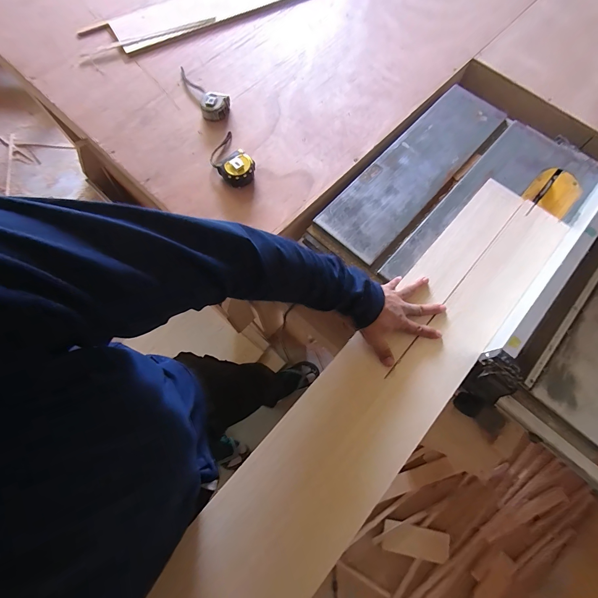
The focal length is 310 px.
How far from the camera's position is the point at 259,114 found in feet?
2.351

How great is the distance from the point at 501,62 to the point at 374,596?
168.7cm

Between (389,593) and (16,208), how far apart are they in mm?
1481

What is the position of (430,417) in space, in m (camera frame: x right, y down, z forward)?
(0.212, 0.192, 0.499)

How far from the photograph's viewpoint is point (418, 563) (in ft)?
3.614

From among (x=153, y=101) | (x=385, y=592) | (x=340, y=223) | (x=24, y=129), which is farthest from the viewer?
(x=24, y=129)

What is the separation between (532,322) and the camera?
50.4cm

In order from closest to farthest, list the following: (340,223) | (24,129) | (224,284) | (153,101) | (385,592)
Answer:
(224,284) → (340,223) → (153,101) → (385,592) → (24,129)

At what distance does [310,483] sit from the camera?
0.472 m

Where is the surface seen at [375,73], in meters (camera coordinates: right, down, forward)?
(0.192, -0.564, 0.772)

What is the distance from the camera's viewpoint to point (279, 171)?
2.230 feet

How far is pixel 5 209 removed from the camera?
0.573 feet

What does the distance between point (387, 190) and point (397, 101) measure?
25.1 centimetres

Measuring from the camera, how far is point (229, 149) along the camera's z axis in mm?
693

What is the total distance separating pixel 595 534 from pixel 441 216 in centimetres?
130.0

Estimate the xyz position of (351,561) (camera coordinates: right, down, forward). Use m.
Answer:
(0.193, 0.959, 1.128)

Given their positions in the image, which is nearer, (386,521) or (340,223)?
(340,223)

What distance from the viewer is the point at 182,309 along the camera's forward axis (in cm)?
32.5

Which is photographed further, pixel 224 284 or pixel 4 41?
pixel 4 41

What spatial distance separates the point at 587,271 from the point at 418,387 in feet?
1.230

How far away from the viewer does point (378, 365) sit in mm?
530

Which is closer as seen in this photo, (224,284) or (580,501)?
(224,284)

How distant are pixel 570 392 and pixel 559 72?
2.565 ft
